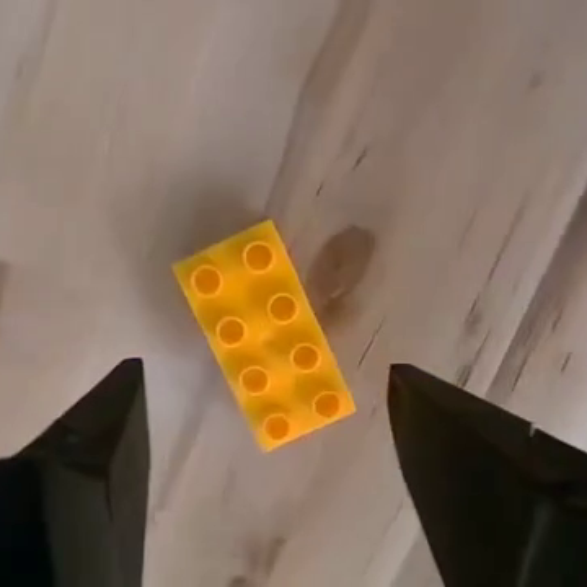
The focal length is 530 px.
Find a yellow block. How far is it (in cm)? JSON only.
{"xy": [266, 333], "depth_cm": 15.5}
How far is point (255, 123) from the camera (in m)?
0.164
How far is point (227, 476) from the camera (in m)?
0.183
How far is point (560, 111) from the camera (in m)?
0.169
